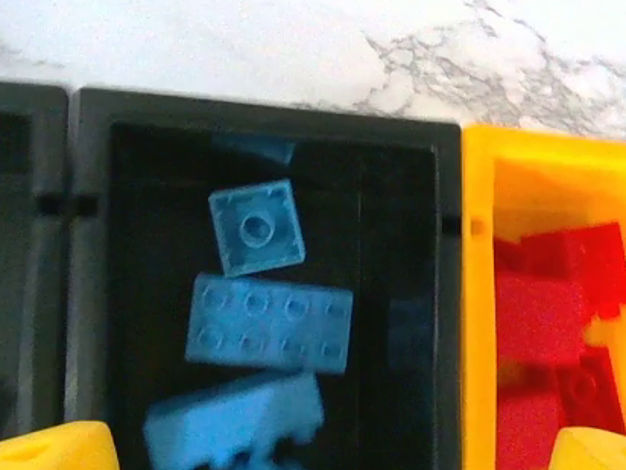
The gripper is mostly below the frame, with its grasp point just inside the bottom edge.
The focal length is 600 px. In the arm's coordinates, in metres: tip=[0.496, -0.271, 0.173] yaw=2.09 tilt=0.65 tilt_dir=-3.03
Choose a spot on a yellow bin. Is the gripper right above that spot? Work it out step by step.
Yellow bin: pixel (603, 165)
Where the gripper would land: (225, 370)
Offset right in the picture ≈ 0.124 m
Offset up in the picture ≈ 0.078 m
Picture right, in the arm's axes = (cos(yaw), sin(yaw)) = (cos(2.09), sin(2.09)) = (-0.496, 0.868)
Picture up, in the arm's axes = (-sin(yaw), cos(yaw)) = (-0.868, -0.496)
Move = offset right * picture right + offset up * picture up = 0.124 * (-0.496, 0.868) + 0.078 * (-0.868, -0.496) = (-0.129, 0.069) m
Goal = tip + move = (0.496, -0.271) + (-0.129, 0.069) = (0.367, -0.202) m
Length of the move = sqrt((-0.129)^2 + 0.069^2) = 0.146 m
Lined up (within 0.02 m)? 0.146 >= 0.02, so no
